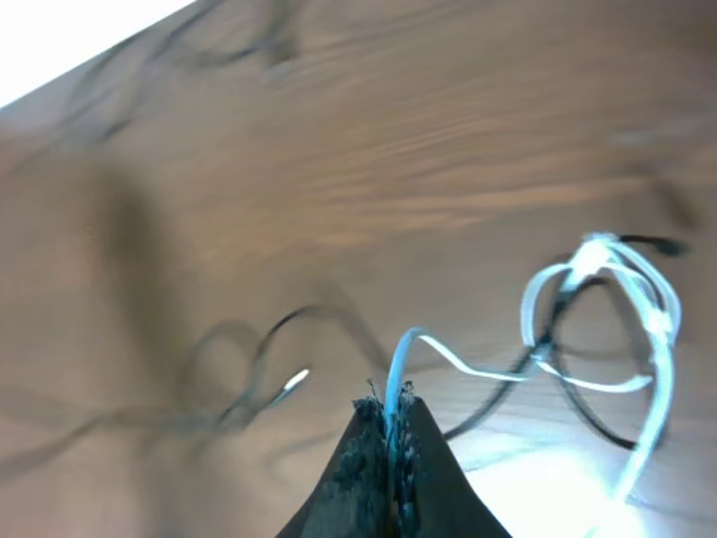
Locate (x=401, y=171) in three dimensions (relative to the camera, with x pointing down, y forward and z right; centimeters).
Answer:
(-9.2, 45.6, 4.1)

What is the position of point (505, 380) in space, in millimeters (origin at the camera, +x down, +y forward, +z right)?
(91, 392, 121)

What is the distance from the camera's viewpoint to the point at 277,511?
1.652 ft

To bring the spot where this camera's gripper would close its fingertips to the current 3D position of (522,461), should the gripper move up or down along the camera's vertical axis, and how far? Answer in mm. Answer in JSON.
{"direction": "down", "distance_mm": 119}

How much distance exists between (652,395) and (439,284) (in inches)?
7.19

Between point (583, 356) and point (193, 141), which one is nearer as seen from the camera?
point (583, 356)

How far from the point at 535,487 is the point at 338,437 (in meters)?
0.187

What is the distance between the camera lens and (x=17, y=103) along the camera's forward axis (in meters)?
0.850

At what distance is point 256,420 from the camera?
525mm

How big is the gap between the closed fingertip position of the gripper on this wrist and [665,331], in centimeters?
32.4

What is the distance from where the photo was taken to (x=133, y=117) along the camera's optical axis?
67.7cm

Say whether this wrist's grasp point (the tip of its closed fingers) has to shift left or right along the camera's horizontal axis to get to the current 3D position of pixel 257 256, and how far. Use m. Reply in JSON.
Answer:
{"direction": "left", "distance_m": 0.114}

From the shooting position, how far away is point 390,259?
455 millimetres

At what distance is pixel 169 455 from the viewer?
0.591 metres

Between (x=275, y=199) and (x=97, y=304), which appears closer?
(x=275, y=199)

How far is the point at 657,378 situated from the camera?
1.103ft

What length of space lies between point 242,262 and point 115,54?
408 millimetres

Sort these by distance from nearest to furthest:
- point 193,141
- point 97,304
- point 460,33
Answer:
point 460,33
point 193,141
point 97,304

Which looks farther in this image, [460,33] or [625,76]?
[460,33]

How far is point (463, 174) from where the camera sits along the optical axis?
0.424 m

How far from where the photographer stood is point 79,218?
725mm

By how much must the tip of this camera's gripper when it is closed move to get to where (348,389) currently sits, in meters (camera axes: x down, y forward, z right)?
(0.082, 0.374, -0.013)

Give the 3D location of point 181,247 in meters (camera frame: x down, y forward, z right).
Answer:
(-0.027, 0.607, -0.217)

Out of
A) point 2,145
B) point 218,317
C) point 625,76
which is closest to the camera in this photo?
point 625,76

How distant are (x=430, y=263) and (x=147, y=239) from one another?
0.400 metres

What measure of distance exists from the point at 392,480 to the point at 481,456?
368 millimetres

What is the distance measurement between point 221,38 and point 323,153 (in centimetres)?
22.8
